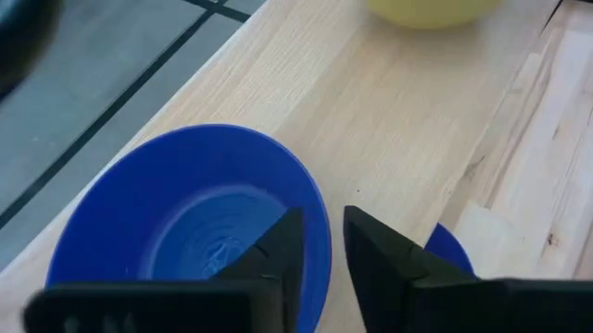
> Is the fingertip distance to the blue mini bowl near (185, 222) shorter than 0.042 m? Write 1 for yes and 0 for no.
0
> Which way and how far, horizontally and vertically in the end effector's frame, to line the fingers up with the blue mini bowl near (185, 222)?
left by 0.071 m, down by 0.027 m
